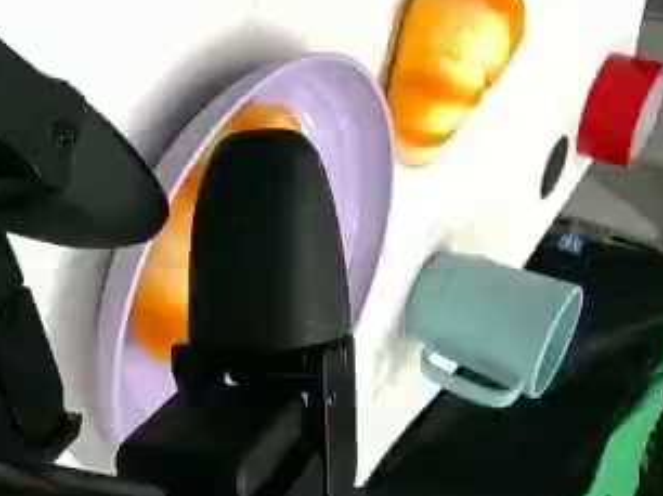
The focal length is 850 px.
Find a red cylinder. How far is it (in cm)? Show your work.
Pixel: (625, 105)
Endpoints: (603, 162), (638, 58)
Size in the image = √((638 − 603)² + (162 − 58)²) = 110 px
Physical size ≈ 9.7 cm
Distance from the camera = focal length × physical size ÷ size in the image = 850 × 9.7 ÷ 110 = 75.0 cm
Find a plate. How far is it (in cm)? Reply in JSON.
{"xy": [345, 146], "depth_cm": 39.5}
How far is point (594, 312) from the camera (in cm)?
113.6
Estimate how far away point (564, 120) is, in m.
0.73
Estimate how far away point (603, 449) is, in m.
1.03
